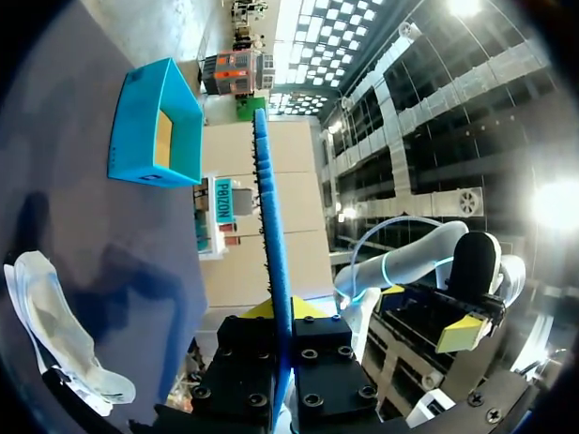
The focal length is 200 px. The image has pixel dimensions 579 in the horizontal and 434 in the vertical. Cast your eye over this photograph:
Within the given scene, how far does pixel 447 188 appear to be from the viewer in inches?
123.76

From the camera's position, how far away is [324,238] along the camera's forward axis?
2.37m

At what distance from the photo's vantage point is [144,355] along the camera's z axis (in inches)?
12.48

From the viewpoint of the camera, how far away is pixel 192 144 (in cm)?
66.0

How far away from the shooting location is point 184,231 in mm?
803

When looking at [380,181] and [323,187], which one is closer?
[380,181]

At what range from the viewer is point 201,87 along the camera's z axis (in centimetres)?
322.8

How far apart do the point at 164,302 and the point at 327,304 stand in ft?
6.15

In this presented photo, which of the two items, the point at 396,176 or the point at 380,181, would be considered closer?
the point at 396,176

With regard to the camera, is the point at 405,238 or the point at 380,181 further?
the point at 380,181

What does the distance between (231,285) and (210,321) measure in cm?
54.2

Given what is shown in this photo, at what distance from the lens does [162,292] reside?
1.727ft

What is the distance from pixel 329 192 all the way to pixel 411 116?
4350 millimetres

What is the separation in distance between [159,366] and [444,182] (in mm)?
4764

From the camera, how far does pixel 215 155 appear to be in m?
2.40

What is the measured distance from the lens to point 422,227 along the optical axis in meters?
3.96

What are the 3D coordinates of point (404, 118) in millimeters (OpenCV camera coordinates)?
(2845, -2439, 3848)

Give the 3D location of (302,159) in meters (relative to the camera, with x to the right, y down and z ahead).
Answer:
(0.174, -0.755, 2.542)

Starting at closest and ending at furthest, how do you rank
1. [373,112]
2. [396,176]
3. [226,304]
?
[226,304] < [396,176] < [373,112]

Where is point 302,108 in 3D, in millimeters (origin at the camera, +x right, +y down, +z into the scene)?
(527, -4276, 6956)

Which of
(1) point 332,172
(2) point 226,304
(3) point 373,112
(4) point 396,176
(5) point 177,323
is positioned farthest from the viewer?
(1) point 332,172

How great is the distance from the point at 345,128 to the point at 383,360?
8111mm

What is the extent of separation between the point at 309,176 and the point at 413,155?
3.26 meters
